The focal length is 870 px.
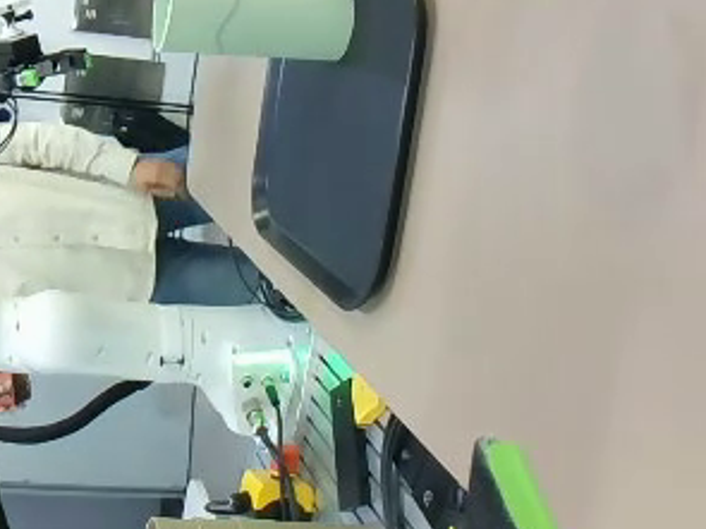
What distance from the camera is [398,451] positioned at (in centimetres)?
87.3

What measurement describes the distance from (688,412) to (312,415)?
0.82m

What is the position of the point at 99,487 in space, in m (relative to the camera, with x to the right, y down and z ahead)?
(-1.387, 1.258, 4.596)

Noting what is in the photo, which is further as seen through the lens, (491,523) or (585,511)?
(585,511)

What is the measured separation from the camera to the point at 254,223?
88.2cm

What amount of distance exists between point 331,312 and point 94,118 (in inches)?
146.97

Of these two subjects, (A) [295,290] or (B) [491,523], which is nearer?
(B) [491,523]

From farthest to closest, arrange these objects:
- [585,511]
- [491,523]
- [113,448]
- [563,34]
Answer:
[113,448] > [563,34] > [585,511] > [491,523]

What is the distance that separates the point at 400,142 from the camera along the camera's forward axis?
596 mm

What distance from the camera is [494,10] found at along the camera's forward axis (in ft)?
1.67

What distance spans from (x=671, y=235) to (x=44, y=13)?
4.23 m

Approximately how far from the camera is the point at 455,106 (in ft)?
1.81

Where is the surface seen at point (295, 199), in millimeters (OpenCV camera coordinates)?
(-54, -61, 818)

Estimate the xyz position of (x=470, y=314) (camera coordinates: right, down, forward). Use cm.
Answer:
(7.1, 3.0, 52.1)

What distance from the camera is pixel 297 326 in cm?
115.3

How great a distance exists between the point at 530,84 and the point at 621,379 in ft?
0.57

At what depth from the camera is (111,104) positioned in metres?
4.12

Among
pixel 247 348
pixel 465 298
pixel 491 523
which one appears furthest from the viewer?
pixel 247 348

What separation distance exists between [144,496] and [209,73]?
4.04 meters

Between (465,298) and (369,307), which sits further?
(369,307)

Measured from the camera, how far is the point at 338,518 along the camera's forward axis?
1026 millimetres

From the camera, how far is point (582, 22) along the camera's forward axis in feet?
1.41

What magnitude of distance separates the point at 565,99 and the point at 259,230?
0.48 meters
